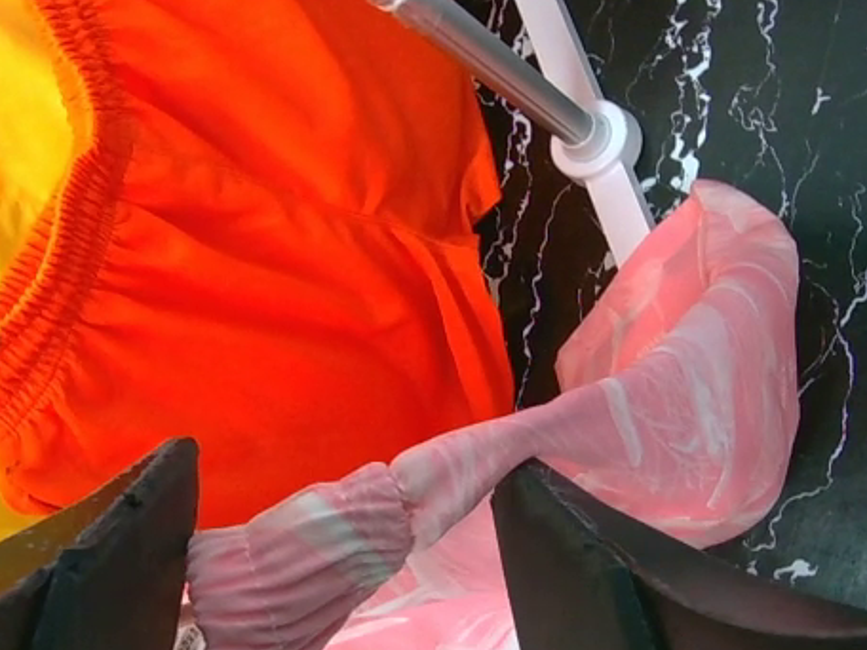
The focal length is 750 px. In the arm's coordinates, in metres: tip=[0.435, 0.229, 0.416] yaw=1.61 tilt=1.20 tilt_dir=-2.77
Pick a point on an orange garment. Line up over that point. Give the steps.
Orange garment: pixel (250, 278)
Going straight down, the gripper lands at: (781, 496)
Gap right in the picture ~ -0.204 m
Gap up in the picture ~ 0.123 m
Picture right, in the arm's axes = (cos(yaw), sin(yaw)) = (cos(1.61), sin(1.61)) = (-0.039, 0.999)
Picture up, in the arm's axes = (-sin(yaw), cos(yaw)) = (-0.999, -0.039)
Move = gap right * picture right + gap up * picture up = -0.204 * (-0.039, 0.999) + 0.123 * (-0.999, -0.039) = (-0.115, -0.209) m
Goal = tip + move = (0.435, 0.229) + (-0.115, -0.209) = (0.320, 0.020) m
Distance to move = sqrt((-0.115)**2 + (-0.209)**2) = 0.239 m
Lined up before moving (within 0.02 m)? 0.239 >= 0.02, so no
